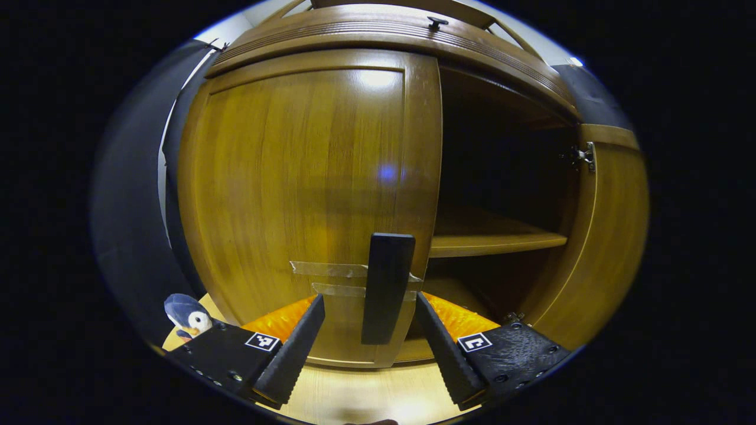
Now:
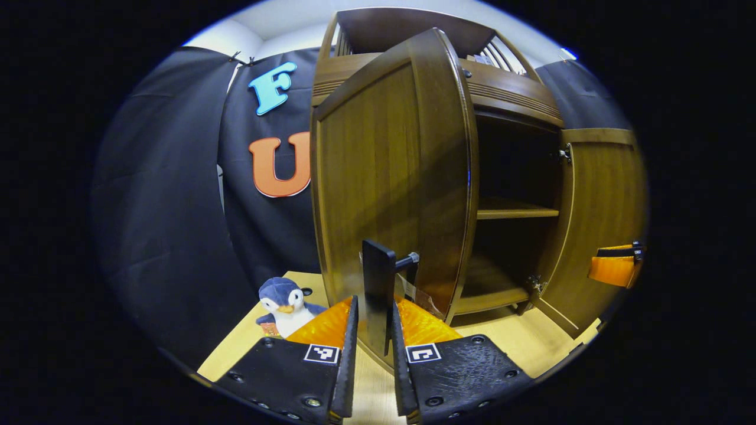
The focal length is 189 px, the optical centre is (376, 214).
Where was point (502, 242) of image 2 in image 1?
[474, 265]
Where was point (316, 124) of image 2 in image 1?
[204, 99]
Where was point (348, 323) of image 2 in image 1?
on the gripper
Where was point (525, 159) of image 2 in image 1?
[519, 161]
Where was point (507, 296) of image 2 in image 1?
hidden
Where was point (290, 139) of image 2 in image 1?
hidden
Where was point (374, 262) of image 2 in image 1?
on the gripper
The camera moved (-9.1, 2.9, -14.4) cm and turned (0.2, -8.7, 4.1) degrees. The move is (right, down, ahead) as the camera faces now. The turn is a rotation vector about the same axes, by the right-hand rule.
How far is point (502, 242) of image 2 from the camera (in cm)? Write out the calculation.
Same point in image 1: (474, 265)
Lens distortion: too large to triangulate
Estimated depth ≈ 57.1 cm
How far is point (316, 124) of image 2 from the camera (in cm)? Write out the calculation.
Same point in image 1: (204, 99)
Lens distortion: too large to triangulate
Estimated depth ≈ 26.7 cm
